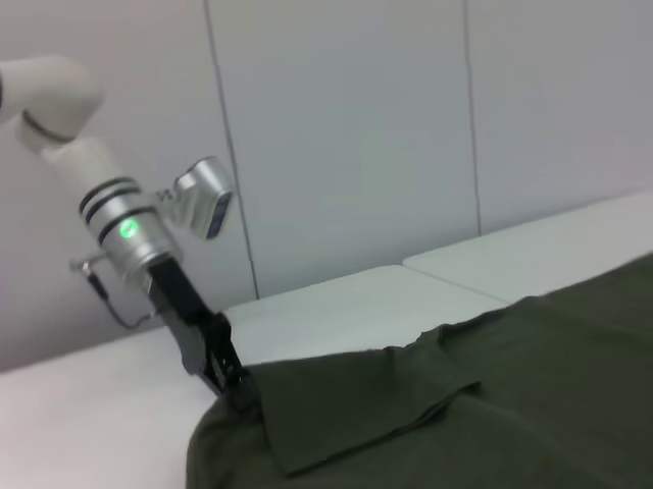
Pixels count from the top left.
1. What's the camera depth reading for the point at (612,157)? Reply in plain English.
Around 1127 millimetres.
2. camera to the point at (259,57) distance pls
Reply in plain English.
About 856 millimetres.
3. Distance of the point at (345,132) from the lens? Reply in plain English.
Estimated at 926 millimetres.
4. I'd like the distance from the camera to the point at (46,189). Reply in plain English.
789 millimetres, roughly.
